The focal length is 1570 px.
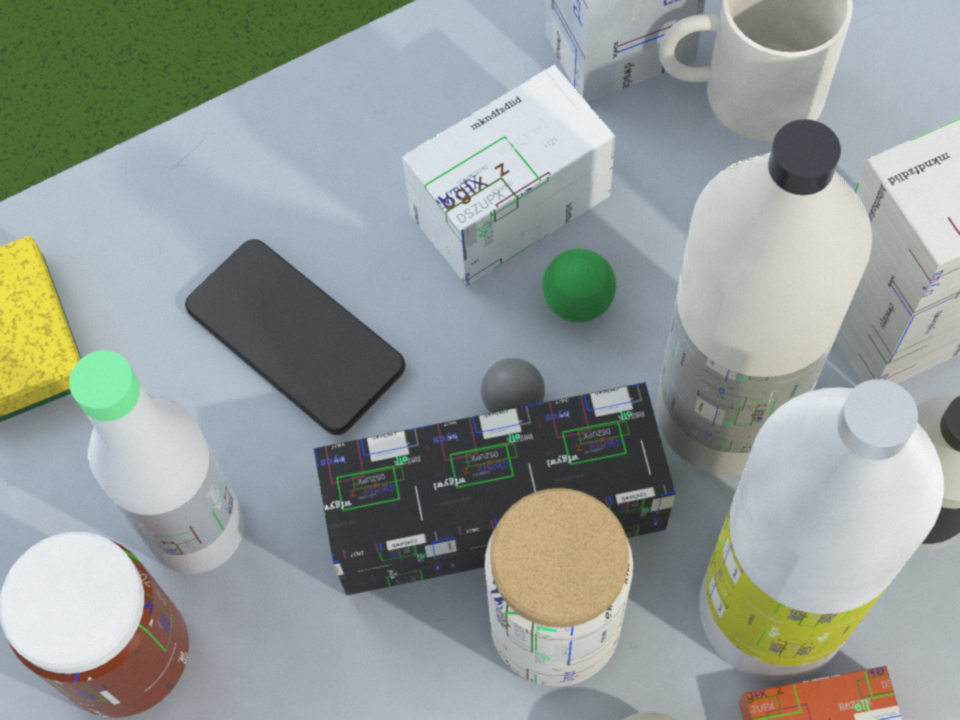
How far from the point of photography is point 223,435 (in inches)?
38.76

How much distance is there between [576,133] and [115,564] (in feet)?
1.259

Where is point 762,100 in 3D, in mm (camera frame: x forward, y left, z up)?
(1015, -182, 168)

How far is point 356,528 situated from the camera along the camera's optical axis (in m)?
0.884

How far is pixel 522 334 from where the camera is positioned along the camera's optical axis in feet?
3.301

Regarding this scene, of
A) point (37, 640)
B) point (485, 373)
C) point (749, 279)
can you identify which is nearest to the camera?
point (749, 279)

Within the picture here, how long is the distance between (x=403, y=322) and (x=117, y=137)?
0.960 m

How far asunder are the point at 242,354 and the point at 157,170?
0.156 metres

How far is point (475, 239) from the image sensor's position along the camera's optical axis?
97.2 cm

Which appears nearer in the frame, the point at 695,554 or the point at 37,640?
the point at 37,640

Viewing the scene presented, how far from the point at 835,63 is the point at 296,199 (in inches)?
14.28

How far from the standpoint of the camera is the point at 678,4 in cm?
101.2

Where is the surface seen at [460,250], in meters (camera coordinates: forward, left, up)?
(0.978, 0.012, 0.068)

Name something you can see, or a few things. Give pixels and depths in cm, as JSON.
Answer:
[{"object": "box", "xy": [477, 474], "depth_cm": 89.4}, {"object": "ball", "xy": [512, 385], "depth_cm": 95.0}]

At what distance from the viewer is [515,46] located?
1.094 meters

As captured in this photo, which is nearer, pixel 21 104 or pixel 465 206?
pixel 465 206

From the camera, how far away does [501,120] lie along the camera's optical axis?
3.219ft

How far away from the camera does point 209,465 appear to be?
0.856 meters
